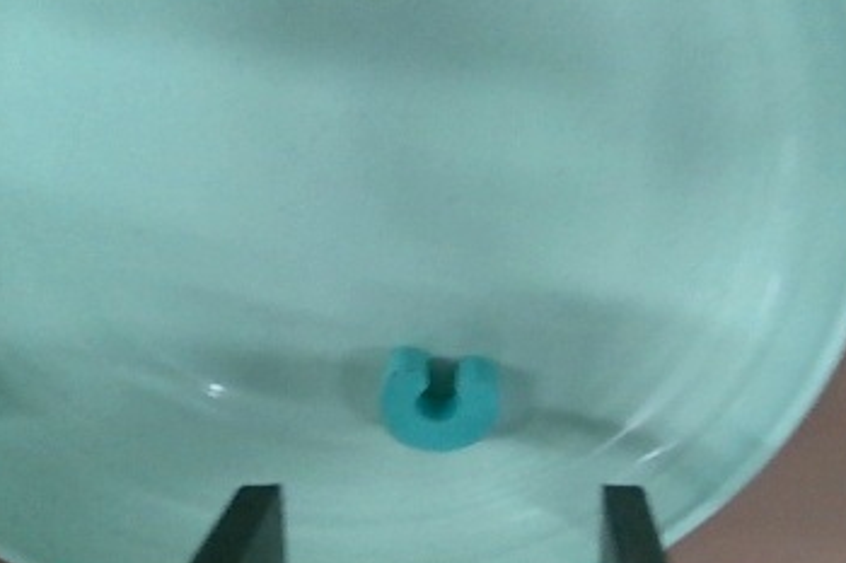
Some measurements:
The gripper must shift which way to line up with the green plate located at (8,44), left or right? Horizontally, the green plate located at (8,44) is offset from the gripper to the left.
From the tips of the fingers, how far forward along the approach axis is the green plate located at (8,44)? The green plate located at (8,44) lies ahead of the gripper tips, along the gripper axis, by 0.4 inches.
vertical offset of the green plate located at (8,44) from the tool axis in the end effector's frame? For the arm to point straight at the green plate located at (8,44), its up/down shift in the gripper frame is 3.4 inches up.
